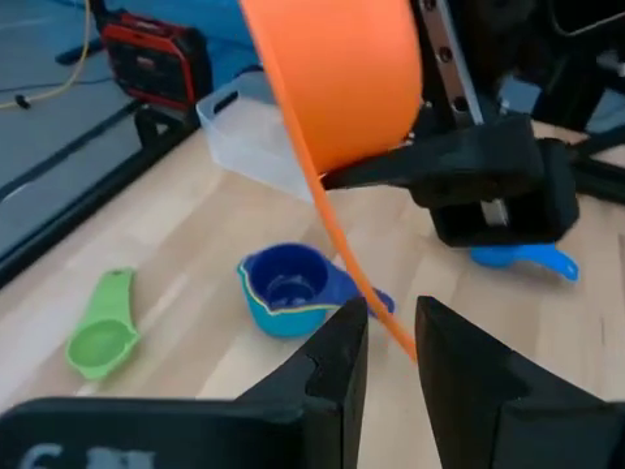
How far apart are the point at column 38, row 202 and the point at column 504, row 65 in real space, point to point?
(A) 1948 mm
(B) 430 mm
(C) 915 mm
A
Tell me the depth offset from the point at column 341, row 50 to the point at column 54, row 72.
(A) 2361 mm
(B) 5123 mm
A
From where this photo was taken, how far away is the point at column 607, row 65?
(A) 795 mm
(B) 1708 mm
A
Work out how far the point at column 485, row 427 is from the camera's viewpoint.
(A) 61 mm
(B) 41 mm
A
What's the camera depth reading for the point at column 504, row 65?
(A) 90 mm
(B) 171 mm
B
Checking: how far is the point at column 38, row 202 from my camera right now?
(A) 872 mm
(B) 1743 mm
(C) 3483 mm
B
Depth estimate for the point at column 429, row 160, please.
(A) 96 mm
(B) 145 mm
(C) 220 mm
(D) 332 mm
B
